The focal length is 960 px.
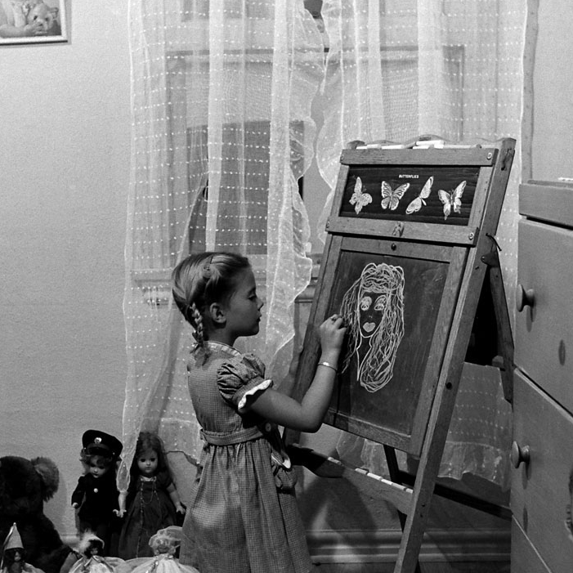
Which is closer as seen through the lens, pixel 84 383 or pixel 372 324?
pixel 372 324

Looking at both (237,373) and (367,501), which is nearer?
(237,373)

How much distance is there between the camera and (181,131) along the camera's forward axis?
2315 millimetres

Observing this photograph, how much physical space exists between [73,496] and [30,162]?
34.6 inches

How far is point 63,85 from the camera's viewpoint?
95.7 inches

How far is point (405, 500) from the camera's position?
6.12ft

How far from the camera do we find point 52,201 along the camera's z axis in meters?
2.48

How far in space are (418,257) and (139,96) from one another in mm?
823

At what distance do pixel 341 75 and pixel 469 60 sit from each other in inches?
11.6

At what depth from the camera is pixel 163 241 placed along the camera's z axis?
2353mm

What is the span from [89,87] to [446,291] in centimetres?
112

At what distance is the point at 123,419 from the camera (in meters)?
2.44

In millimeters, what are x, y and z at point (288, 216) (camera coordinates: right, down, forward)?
(5, -164, 2257)

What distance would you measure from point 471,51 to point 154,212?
830 millimetres

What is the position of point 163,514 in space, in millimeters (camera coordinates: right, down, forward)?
(-321, 594, 2469)

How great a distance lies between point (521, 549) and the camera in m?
1.45

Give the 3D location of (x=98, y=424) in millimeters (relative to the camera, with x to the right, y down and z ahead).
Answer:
(-508, 373, 2562)

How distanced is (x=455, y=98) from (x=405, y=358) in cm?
70

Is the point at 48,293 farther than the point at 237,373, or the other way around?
the point at 48,293

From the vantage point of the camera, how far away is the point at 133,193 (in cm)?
232

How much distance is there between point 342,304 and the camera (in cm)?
206
